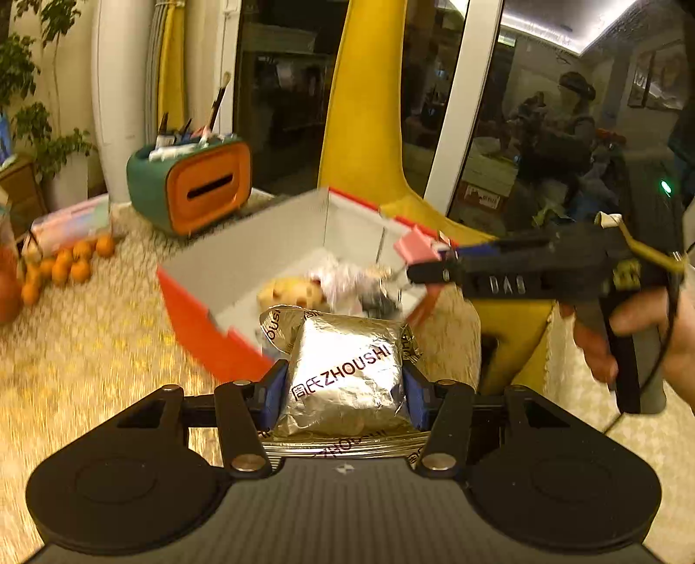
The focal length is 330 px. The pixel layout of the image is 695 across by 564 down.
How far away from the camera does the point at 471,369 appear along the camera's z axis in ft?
1.23

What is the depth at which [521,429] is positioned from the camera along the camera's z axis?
6.5cm

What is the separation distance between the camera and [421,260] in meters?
0.23

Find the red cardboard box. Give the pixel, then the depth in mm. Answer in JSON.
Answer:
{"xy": [195, 320], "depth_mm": 265}

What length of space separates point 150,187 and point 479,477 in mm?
519

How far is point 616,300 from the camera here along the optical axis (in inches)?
5.17

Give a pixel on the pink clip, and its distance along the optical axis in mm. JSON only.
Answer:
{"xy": [412, 247], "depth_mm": 240}

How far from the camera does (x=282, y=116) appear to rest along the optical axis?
6.109ft

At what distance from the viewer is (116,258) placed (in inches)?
17.26

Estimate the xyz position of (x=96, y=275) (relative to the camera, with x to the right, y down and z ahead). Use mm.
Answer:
(-387, -20, 401)

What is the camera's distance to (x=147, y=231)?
1.660 feet

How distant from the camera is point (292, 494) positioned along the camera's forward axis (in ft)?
0.16

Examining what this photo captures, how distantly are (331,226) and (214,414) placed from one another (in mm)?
426

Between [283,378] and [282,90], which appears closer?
[283,378]

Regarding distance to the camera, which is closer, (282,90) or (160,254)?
(160,254)

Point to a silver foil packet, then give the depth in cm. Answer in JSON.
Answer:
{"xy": [348, 382], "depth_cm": 12.5}

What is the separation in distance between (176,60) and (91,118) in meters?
0.56

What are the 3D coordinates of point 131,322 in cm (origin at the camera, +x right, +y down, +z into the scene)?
(-27.2, 4.3, 35.0)

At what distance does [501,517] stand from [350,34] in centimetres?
65.2

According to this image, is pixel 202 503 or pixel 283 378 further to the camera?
pixel 283 378
